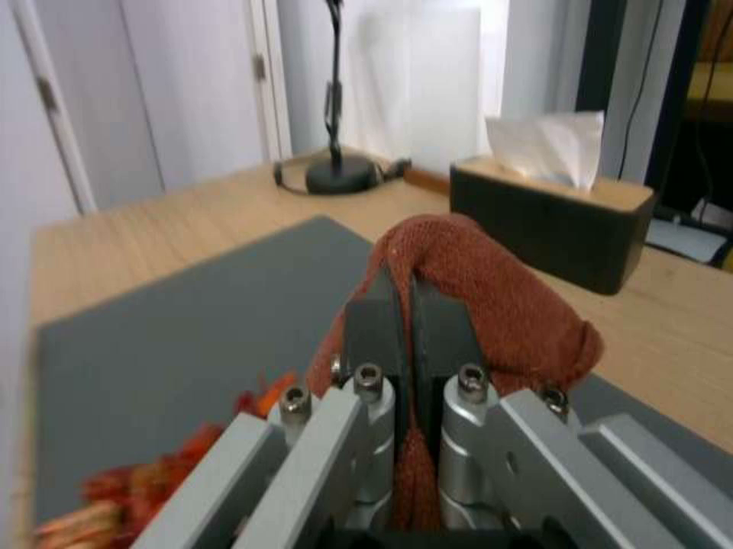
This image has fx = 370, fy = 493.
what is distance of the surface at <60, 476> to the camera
About 273 mm.

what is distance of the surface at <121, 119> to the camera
About 812 mm.

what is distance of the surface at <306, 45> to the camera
About 1045 mm.

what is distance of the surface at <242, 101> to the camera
About 961 mm.

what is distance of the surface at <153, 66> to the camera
About 834 mm.

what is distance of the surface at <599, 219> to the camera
About 403 mm.

